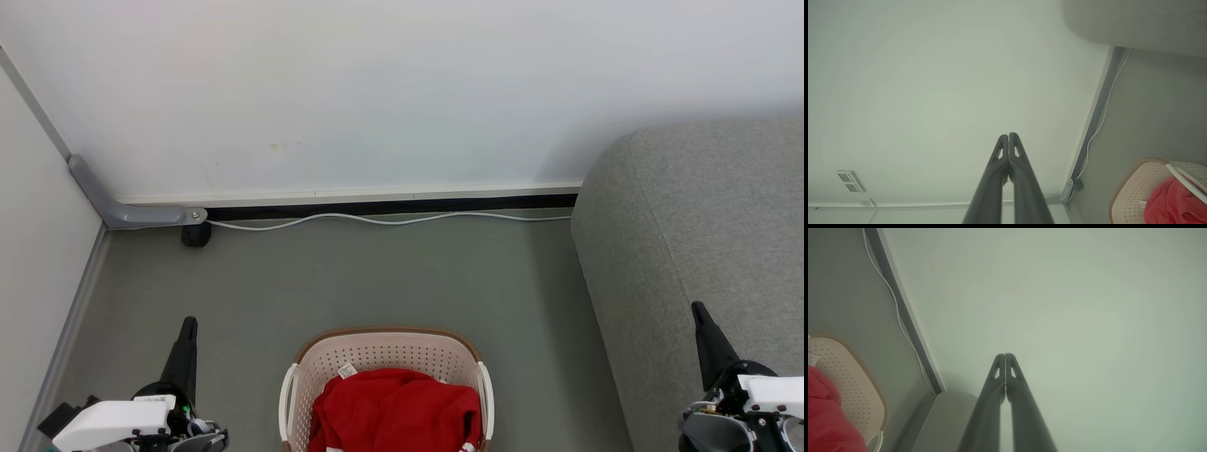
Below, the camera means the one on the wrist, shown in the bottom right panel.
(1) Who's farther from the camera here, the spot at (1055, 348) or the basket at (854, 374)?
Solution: the spot at (1055, 348)
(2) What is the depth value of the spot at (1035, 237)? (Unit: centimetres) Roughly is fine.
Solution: roughly 50 cm
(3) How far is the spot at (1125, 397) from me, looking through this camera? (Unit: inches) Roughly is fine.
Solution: roughly 33 in
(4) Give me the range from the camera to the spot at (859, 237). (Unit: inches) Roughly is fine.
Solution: roughly 19 in
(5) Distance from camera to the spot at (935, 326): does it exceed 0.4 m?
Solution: yep
